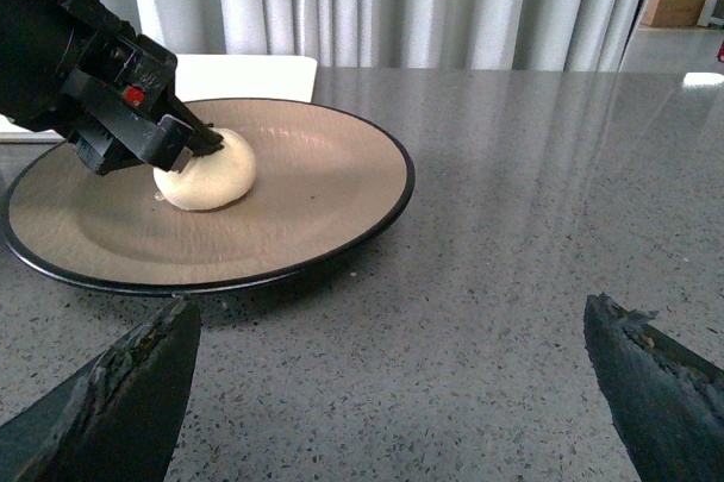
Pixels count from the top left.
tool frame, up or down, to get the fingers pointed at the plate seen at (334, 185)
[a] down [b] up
a

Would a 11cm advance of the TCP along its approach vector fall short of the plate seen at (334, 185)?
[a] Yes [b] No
a

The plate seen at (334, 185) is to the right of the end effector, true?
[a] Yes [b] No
b

